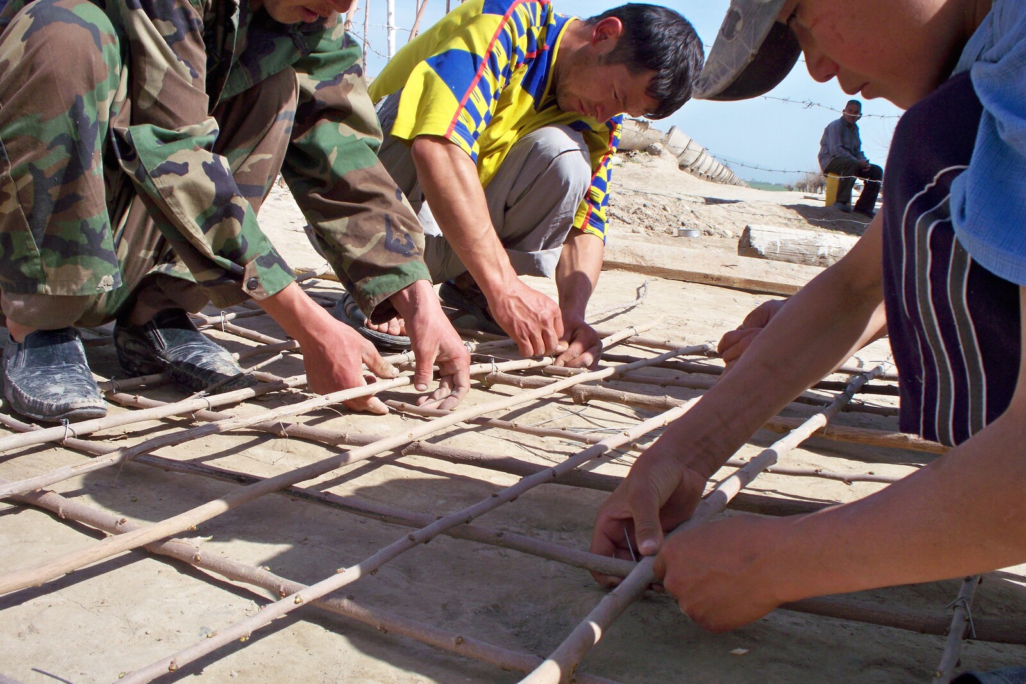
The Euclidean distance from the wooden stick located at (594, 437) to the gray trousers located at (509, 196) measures 0.83 metres.
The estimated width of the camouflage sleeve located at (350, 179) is 0.16 metres.
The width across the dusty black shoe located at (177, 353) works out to 0.11 metres.
